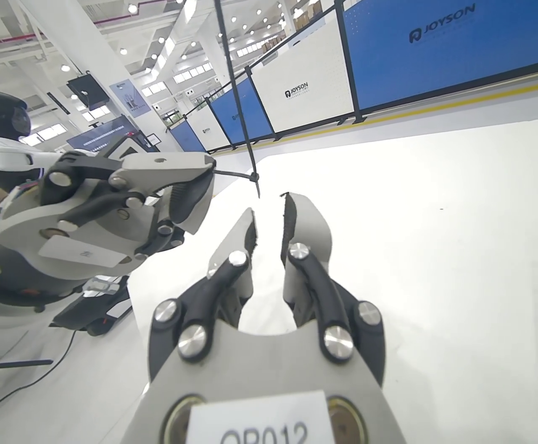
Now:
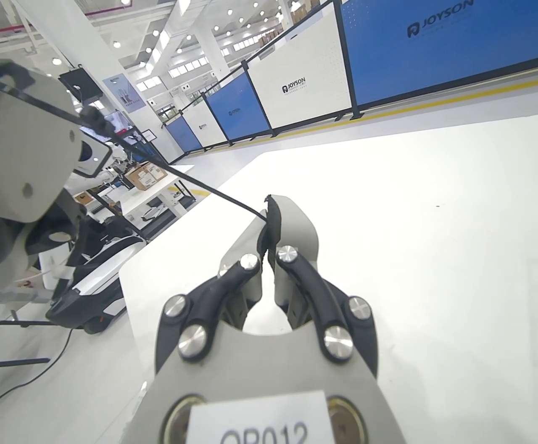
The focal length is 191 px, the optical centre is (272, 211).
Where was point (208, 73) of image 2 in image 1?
[212, 79]
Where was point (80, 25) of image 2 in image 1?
[89, 33]
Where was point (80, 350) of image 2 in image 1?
[84, 352]
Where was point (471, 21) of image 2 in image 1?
[473, 26]
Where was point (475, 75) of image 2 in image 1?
[477, 80]
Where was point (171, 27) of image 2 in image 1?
[176, 35]
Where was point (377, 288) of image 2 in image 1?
[381, 289]
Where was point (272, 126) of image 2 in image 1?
[275, 130]
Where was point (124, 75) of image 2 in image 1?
[130, 81]
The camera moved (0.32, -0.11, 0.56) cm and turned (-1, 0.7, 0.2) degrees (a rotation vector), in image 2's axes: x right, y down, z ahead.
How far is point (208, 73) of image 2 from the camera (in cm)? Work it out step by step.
In image 1: (212, 79)
Lens distortion: small
Corrected for the turn = (212, 79) rotated by (1, -0.7, -0.2) degrees = (208, 74)
Parallax in y = 74 - 73 = 1 px, too small to triangulate
Depth by eye ≈ 530.9 cm
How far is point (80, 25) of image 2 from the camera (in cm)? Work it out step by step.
In image 1: (89, 33)
Lens distortion: too large to triangulate
Depth by eye ≈ 353.1 cm
